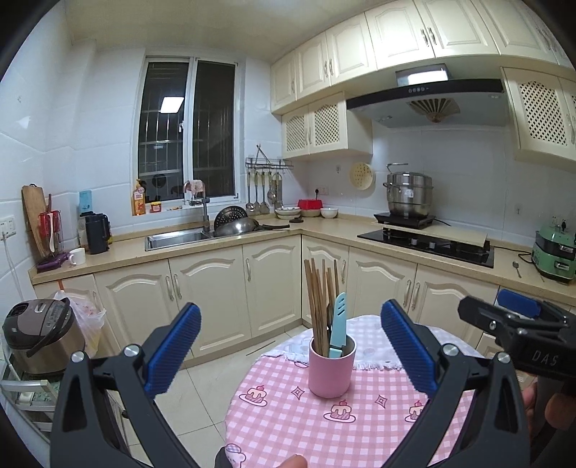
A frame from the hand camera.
Query: Along the optical axis, what's the offset from the pink cup at <331, 371> to the surface at <474, 204>? Answer in a sentence.
Result: Compared with the pink cup at <331, 371>, the surface at <474, 204> is farther from the lens by 70.0cm.
Query: Is the desk at <288, 425> out past 10cm from the camera?
Result: yes
Query: What distance is the light blue knife at <338, 326> from the camera at? Answer in a sentence.
Result: From the lens, the light blue knife at <338, 326> is about 37.3cm away.
Query: camera to the surface at <206, 340> distance pls
Answer in a sentence.
Result: The surface at <206, 340> lies at roughly 120.8cm from the camera.
Query: Say the depth of the surface at <172, 196>. Answer in a sentence.
Result: The camera's distance to the surface at <172, 196> comes out to 154.5cm.
Query: How far away from the viewer does the surface at <311, 222> sit? Answer in a sentence.
Result: The surface at <311, 222> sits 170.8cm from the camera.
Query: The surface at <233, 413> is how far from the camera? Answer in a sentence.
Result: The camera is separated from the surface at <233, 413> by 29.2cm.
Query: Distance of the surface at <136, 180> from the lens? Answer in a sentence.
Result: The surface at <136, 180> is at a depth of 130.9cm.
